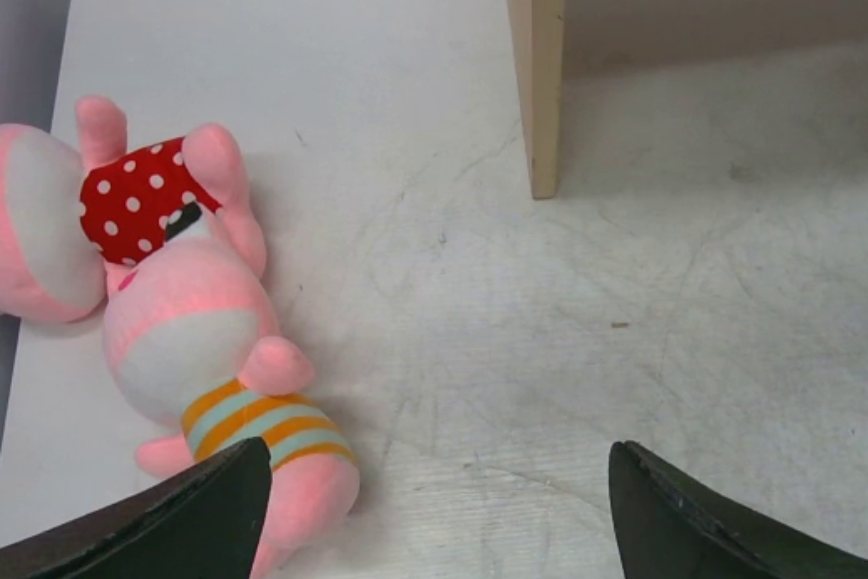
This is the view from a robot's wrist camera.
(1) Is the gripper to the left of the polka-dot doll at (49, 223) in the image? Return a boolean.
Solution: false
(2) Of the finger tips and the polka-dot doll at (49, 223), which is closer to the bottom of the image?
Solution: the finger tips
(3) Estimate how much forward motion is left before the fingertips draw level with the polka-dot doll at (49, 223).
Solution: 21.7 centimetres
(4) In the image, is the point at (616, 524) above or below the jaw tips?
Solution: below
